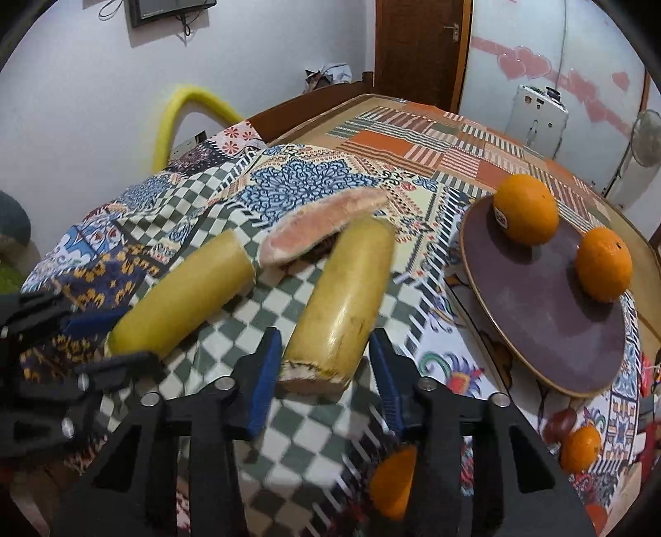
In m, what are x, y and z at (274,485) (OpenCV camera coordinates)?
(-0.023, 0.103, 0.091)

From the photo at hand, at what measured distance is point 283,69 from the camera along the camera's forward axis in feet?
4.041

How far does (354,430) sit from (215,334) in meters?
0.097

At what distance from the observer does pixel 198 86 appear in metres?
0.864

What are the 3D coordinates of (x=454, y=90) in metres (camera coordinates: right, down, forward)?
(0.965, -1.346, 1.322)

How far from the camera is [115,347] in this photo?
0.322ft

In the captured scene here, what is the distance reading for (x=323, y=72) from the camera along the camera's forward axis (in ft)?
4.431

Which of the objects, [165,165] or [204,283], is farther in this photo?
[165,165]

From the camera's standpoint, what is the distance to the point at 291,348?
11.3 centimetres

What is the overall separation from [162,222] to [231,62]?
50.13 inches

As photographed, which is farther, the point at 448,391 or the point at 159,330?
the point at 159,330

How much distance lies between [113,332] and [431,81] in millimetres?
2774

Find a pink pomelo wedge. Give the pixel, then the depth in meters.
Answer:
(318, 223), 0.162 meters

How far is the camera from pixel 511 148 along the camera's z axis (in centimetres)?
72.6

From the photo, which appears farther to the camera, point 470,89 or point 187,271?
point 470,89

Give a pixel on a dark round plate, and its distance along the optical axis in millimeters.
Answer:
(537, 306), 137 millimeters

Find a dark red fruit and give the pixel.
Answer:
(560, 424)

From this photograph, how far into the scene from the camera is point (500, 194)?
16.2cm

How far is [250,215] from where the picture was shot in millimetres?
206

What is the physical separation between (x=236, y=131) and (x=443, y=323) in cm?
64.5
